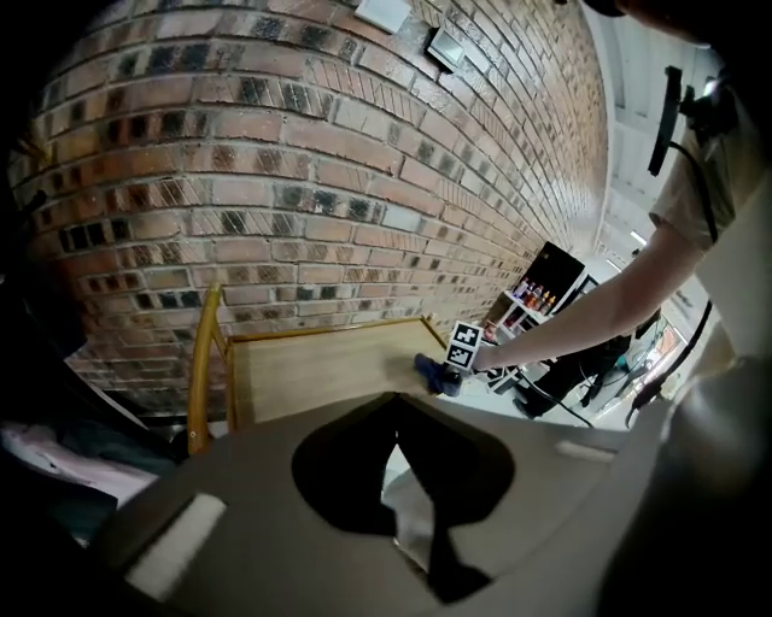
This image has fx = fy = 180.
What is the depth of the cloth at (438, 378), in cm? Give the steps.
Real span ≈ 13.8 cm
Opposite edges: (415, 369), (460, 387)
Span in pixels = √((460 - 415)² + (387 - 369)²) = 48 px
Depth = focal length · real span / span in pixels = 180 · 13.8 / 48 = 51.8 cm
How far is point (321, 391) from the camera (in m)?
0.38
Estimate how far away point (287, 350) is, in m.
0.42
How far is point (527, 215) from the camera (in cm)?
72.9
